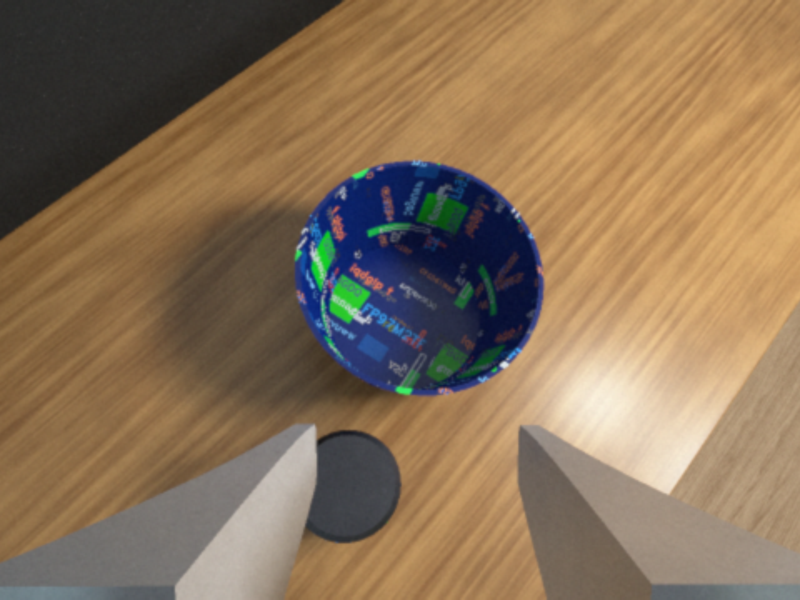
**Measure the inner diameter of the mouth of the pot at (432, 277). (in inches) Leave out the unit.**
7

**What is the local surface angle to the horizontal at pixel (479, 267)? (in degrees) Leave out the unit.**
79

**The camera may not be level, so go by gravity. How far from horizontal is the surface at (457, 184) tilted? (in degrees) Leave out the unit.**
79

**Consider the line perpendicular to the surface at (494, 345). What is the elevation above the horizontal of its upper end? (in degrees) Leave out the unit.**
11

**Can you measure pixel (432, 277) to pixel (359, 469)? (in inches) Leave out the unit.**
9

